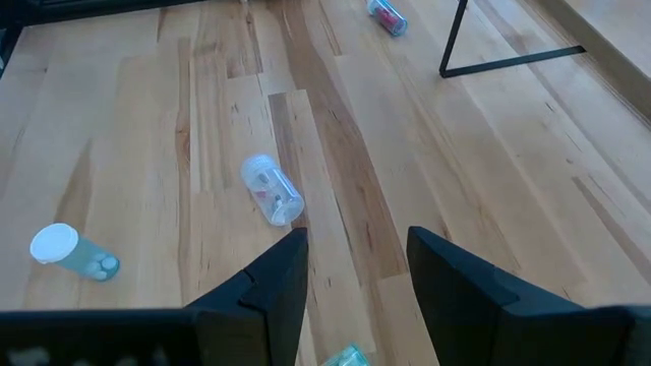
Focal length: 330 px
From the viewpoint of this photo, the white cap located at (55, 240) is 8.7 inches away.
The direct distance between the white cap located at (55, 240) and the bottle located at (279, 199) works out to 6.2 inches.
At full length, the bottle located at (279, 199) measures close to 2.7 inches.
Measured from the camera, the bottle located at (279, 199) is 11.1 inches away.
